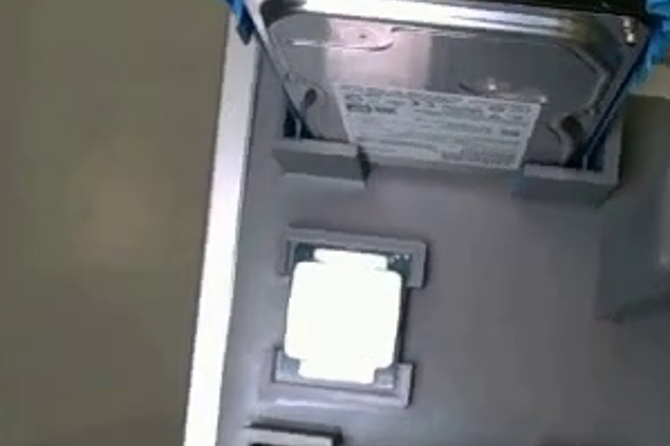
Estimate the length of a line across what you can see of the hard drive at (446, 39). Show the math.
True span ~ 10.8 cm
Edge pixels: (237, 14), (653, 65)
Span in pixels = sqrt((653 - 237)**2 + (65 - 14)**2) = 419 px
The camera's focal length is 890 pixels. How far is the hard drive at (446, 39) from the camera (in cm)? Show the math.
Distance = focal length * true span / span in pixels = 890 * 10.8 / 419 = 22.9 cm
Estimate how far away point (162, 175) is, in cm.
123.8
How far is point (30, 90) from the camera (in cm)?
126.0
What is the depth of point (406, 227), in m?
0.35
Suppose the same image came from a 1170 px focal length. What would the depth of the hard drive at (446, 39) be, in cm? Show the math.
Distance = focal length * true span / span in pixels = 1170 * 10.8 / 419 = 30.2 cm
